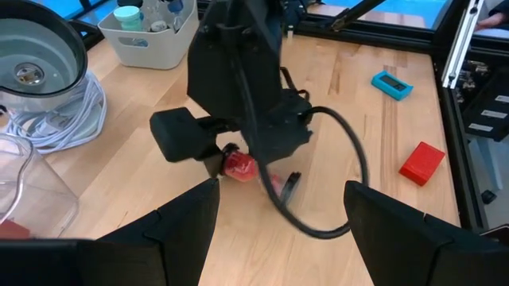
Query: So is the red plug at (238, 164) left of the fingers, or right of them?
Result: left
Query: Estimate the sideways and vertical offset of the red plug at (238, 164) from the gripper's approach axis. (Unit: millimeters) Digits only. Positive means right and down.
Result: [-30, 61]
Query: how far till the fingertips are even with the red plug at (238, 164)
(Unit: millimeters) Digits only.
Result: 162
